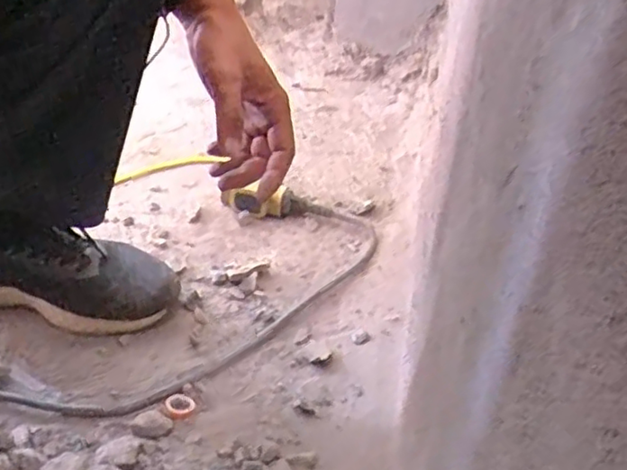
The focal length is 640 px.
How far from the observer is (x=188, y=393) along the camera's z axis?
22.62 inches

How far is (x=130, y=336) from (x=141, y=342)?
0.048 feet

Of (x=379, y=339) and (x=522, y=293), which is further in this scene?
(x=379, y=339)

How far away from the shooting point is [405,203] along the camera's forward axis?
83.7cm

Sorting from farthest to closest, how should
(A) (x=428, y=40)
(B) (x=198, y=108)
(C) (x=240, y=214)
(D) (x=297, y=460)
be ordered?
(A) (x=428, y=40) > (B) (x=198, y=108) > (C) (x=240, y=214) > (D) (x=297, y=460)

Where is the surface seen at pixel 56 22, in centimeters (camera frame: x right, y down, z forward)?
(-16.4, -13.6, 40.7)

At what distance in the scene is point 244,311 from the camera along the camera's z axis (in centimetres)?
67.6

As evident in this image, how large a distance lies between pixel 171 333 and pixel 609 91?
1.816ft

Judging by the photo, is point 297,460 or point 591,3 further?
point 297,460

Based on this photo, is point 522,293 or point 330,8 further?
point 330,8

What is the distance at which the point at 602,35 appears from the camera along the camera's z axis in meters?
0.155

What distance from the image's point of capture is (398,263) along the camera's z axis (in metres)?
0.739

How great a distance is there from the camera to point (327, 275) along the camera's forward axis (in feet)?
2.424

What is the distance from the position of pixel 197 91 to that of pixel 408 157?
0.363m

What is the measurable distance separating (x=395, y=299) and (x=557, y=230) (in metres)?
0.505

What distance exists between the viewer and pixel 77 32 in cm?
41.9

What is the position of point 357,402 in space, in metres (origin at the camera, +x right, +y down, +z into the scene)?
(0.039, 0.149, 0.566)

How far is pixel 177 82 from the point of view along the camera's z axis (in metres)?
1.060

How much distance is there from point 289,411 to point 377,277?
21.9 centimetres

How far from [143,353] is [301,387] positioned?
0.514 feet

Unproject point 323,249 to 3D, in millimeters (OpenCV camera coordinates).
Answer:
(12, 18, 780)

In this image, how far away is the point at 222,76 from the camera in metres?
0.470

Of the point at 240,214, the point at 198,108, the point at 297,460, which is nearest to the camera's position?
the point at 297,460
